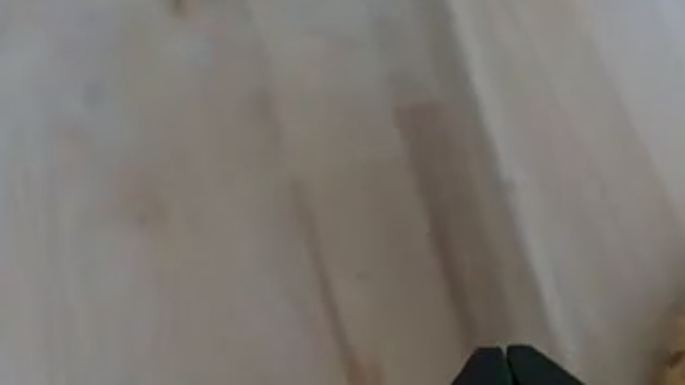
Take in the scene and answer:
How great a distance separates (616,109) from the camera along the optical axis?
0.134 m

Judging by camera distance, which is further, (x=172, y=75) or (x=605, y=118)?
(x=172, y=75)

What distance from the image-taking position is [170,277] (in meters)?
0.252

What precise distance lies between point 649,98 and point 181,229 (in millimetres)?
172

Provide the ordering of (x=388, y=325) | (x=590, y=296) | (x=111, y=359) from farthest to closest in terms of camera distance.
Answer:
(x=388, y=325)
(x=111, y=359)
(x=590, y=296)

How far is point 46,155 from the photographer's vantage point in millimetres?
254

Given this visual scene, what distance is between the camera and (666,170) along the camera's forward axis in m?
0.133

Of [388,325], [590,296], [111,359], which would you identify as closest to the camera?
[590,296]

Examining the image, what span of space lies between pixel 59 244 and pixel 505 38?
176mm

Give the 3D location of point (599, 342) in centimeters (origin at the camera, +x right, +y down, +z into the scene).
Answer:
(4.6, 2.7, 12.1)

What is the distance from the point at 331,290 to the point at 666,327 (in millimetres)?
153

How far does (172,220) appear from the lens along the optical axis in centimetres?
25.8

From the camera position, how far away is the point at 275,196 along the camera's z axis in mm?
268

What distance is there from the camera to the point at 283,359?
0.253 meters

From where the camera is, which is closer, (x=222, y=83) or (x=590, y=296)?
(x=590, y=296)

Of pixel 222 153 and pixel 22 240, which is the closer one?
pixel 22 240

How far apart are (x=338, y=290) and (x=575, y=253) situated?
0.149 metres

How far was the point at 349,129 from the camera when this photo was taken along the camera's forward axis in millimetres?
282

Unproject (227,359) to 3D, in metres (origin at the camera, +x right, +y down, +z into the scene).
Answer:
(-0.040, 0.059, 0.249)

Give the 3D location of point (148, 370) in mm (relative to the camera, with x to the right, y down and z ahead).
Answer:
(-64, 60, 242)

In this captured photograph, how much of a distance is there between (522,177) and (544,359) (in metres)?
0.041

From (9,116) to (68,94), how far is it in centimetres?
2.0

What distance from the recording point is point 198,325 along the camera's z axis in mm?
250
